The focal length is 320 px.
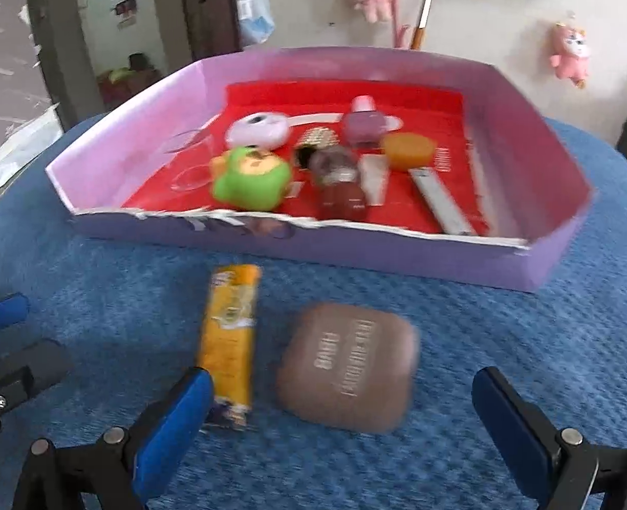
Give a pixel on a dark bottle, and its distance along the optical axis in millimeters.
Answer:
[341, 179], 170 millimeters

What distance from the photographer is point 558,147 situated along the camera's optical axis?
114 mm

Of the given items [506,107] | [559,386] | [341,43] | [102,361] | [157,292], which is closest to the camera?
[559,386]

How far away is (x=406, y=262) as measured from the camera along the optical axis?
135 millimetres

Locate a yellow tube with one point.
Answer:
[231, 342]

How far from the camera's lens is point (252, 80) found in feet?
0.97

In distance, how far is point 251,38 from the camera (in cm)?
68.2

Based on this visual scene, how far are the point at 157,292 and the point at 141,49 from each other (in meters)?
4.44

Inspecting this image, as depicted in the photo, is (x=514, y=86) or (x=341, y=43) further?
(x=341, y=43)

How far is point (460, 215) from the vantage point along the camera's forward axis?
0.16 metres

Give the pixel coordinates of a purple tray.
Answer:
(392, 249)

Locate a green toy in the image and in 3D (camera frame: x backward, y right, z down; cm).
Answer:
(249, 177), at (-16.4, -3.5, -4.2)

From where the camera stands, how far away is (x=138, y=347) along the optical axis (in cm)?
13.4

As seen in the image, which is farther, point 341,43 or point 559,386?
point 341,43

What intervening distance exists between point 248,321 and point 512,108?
0.22m

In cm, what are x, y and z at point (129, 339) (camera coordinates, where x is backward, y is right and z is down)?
(-13.7, -9.5, 4.1)

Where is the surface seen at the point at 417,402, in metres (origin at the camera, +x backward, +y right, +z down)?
(-0.106, 0.040, 0.056)

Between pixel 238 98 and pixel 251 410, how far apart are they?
1.025 ft

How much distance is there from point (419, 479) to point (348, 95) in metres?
0.31

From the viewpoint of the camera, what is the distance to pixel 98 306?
0.504ft

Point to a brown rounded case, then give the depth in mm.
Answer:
[347,367], 103 mm

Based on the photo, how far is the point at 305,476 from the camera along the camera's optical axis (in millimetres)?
92
